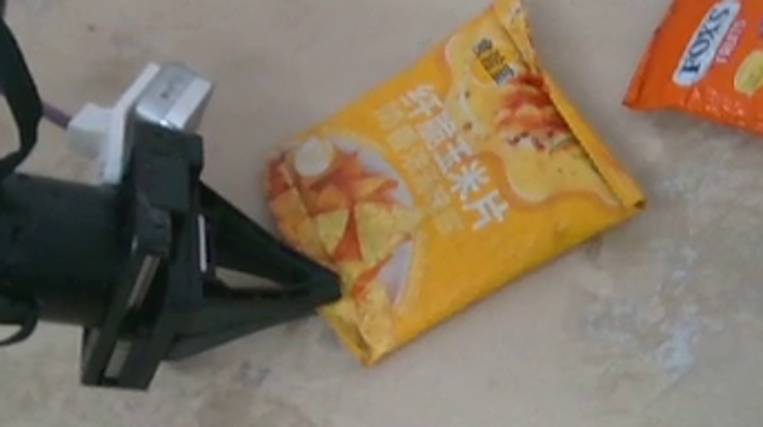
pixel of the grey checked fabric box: Not in the image.
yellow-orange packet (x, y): (454, 179)
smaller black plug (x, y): No smaller black plug in view.
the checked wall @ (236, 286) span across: Not in frame.
